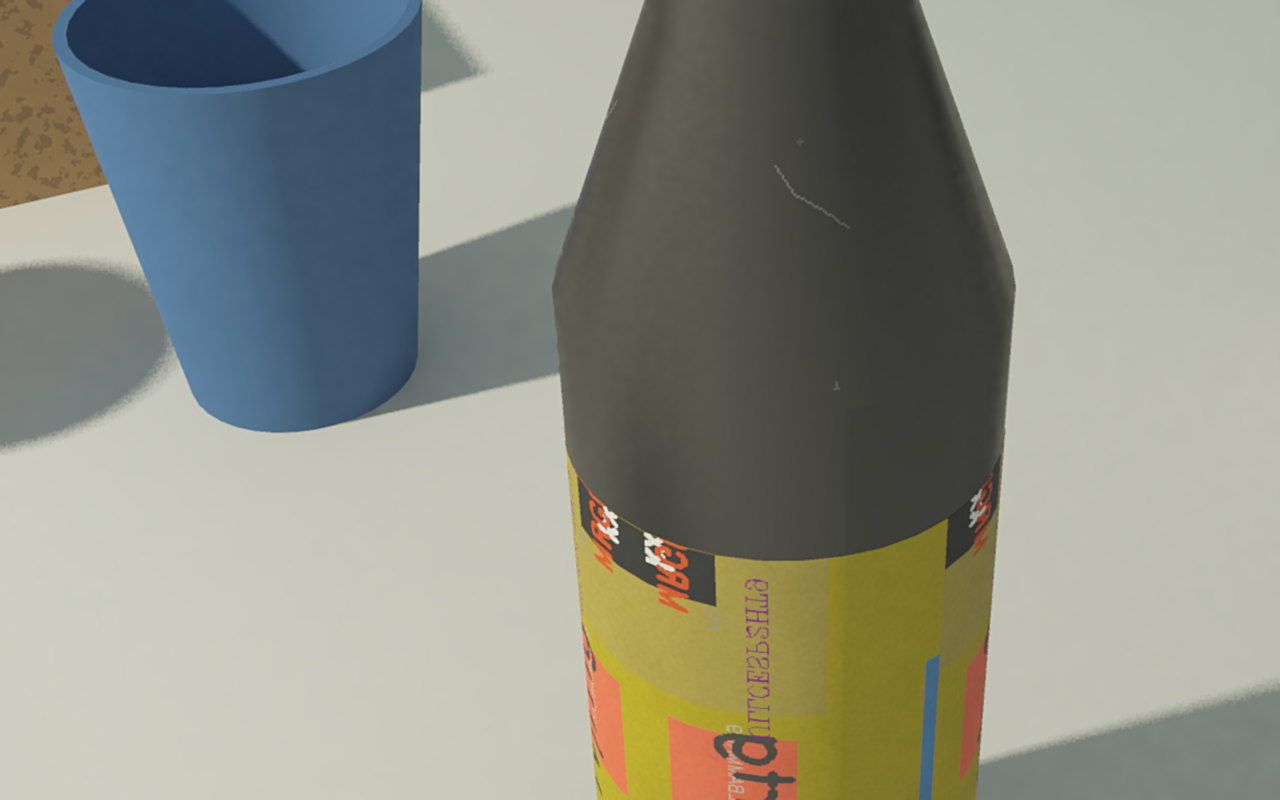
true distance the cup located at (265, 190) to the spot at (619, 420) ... 0.196m
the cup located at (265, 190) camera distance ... 0.412m
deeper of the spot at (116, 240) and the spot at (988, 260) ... The spot at (116, 240)
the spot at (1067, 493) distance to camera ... 0.428m
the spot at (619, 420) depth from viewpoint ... 0.238m
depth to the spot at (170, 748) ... 0.378m
